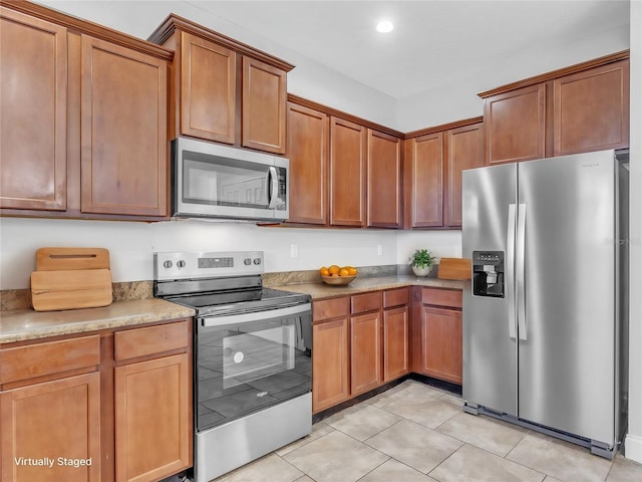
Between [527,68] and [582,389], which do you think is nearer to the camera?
[582,389]

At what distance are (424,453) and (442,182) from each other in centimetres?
239

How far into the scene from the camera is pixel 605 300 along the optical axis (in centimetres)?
233

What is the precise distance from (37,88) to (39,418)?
4.87ft

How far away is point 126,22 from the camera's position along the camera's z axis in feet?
7.89

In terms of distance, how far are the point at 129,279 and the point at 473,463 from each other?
2.36m

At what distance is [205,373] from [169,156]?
125cm

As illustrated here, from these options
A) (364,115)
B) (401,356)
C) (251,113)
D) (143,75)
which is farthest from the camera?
(364,115)

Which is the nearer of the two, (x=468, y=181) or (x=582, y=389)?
(x=582, y=389)

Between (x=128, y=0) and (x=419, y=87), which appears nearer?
(x=128, y=0)

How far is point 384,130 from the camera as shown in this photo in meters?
3.75

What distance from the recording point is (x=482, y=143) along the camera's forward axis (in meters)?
3.49

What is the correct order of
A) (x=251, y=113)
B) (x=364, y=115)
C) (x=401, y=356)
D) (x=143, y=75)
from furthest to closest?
1. (x=364, y=115)
2. (x=401, y=356)
3. (x=251, y=113)
4. (x=143, y=75)

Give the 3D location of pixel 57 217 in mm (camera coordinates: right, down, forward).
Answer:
(-1362, -122, 1992)

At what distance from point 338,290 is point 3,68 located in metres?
2.31

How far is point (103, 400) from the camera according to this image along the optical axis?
1760 mm

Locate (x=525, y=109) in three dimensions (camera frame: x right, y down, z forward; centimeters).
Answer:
(159, -102, 299)

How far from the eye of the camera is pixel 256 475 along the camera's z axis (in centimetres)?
216

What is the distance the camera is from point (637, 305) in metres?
2.39

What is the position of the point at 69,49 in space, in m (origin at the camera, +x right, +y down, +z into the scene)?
(-1.25, -0.95, 1.92)

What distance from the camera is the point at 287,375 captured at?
2.48 m

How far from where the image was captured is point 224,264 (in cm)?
277

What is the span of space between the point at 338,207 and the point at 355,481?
6.60ft
